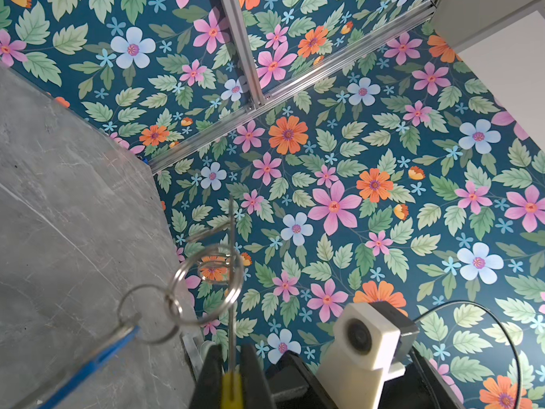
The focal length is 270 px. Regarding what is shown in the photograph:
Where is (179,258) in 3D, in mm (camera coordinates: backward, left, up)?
(-788, 290, -154)

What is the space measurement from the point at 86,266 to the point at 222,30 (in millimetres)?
527

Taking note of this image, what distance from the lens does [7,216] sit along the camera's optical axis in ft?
0.960

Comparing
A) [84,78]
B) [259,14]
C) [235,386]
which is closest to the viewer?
[235,386]

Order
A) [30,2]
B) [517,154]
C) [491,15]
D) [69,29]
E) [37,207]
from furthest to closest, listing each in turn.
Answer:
[491,15]
[517,154]
[69,29]
[30,2]
[37,207]

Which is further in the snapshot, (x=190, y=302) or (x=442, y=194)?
(x=442, y=194)

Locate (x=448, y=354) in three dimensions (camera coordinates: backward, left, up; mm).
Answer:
(-667, -389, -317)

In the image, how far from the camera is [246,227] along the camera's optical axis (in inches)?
31.10

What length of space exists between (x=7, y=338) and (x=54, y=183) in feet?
0.760

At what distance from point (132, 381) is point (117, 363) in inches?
1.55

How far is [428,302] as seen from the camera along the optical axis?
0.693 metres

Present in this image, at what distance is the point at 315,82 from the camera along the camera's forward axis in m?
0.854

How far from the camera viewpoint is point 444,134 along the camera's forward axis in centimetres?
77.4

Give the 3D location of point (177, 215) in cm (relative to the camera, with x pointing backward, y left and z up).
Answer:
(-81.8, 30.6, -3.2)

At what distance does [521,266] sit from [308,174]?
0.508 metres

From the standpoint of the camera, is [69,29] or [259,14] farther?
[259,14]

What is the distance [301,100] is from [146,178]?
1.711ft

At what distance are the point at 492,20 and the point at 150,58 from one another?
94.8 centimetres

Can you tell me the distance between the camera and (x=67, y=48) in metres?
0.447

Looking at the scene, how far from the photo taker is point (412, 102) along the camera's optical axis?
0.806 m

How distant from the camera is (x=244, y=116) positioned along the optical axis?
0.843 meters

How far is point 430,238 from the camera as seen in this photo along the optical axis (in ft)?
2.374

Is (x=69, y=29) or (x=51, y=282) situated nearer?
(x=51, y=282)
